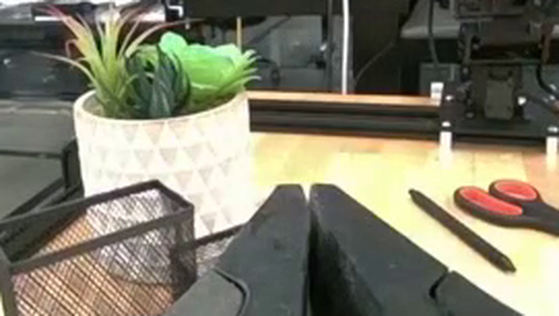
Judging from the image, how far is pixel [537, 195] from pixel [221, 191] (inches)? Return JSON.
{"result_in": 11.4}
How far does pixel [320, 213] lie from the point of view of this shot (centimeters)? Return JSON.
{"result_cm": 9.4}
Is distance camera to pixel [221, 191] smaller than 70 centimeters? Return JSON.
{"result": true}
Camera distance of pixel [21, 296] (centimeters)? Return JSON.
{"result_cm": 33.5}
